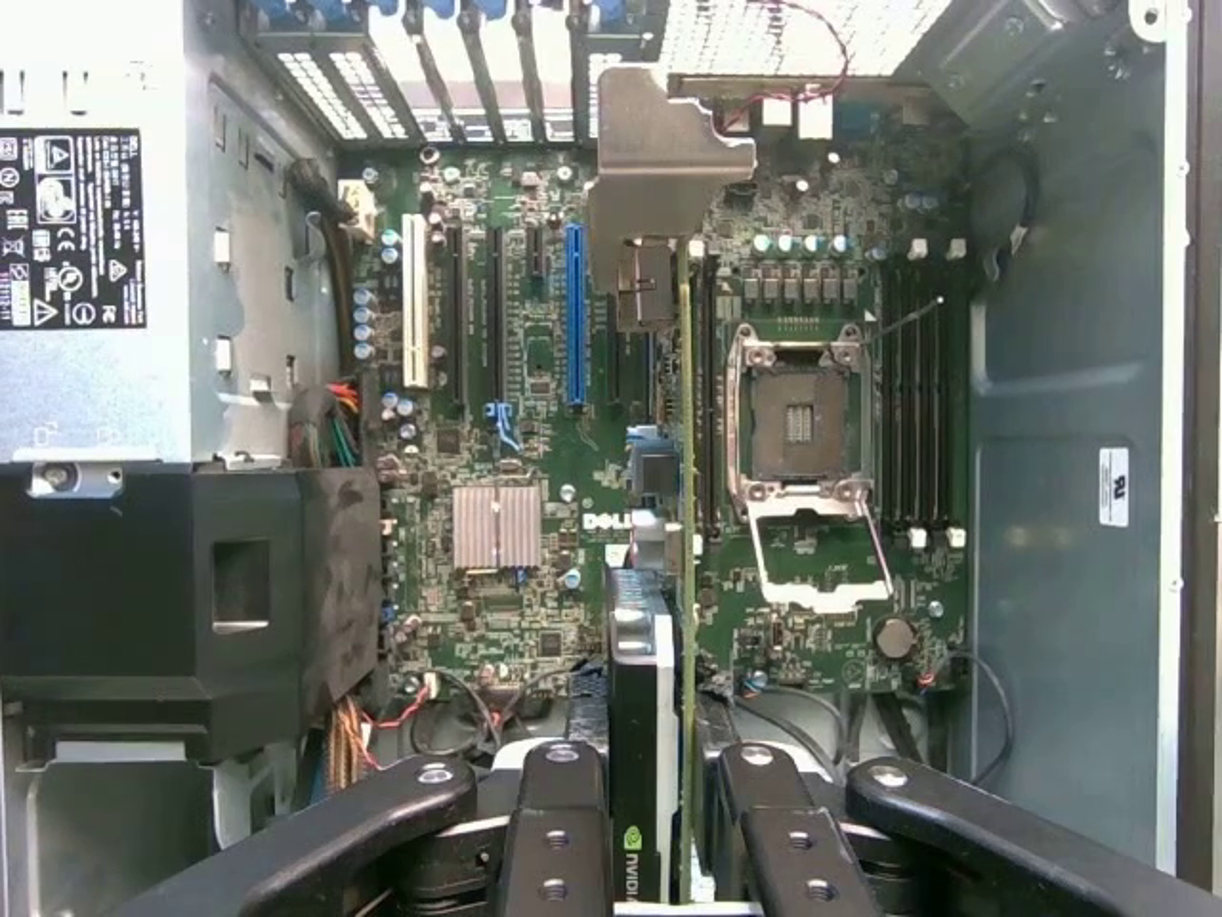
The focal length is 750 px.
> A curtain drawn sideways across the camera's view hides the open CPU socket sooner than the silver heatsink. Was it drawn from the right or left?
right
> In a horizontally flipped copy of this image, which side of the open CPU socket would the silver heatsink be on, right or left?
right
